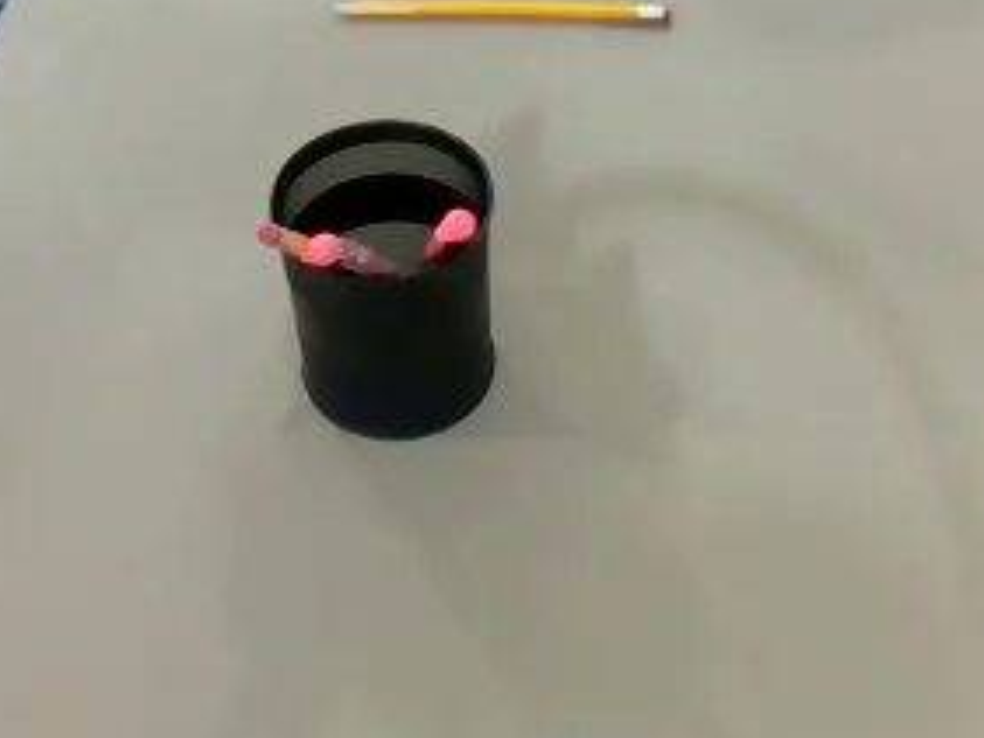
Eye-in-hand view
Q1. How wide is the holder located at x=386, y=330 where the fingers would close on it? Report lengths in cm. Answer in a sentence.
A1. To fit around the holder located at x=386, y=330, the fingers should spread 7.3 centimeters.

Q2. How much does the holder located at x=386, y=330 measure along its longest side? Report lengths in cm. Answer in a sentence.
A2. The maximum extent of the holder located at x=386, y=330 is roughly 12.6 centimeters.

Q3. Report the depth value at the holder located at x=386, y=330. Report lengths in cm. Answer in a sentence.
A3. Measured from the camera, the holder located at x=386, y=330 is 45.8 centimeters away.

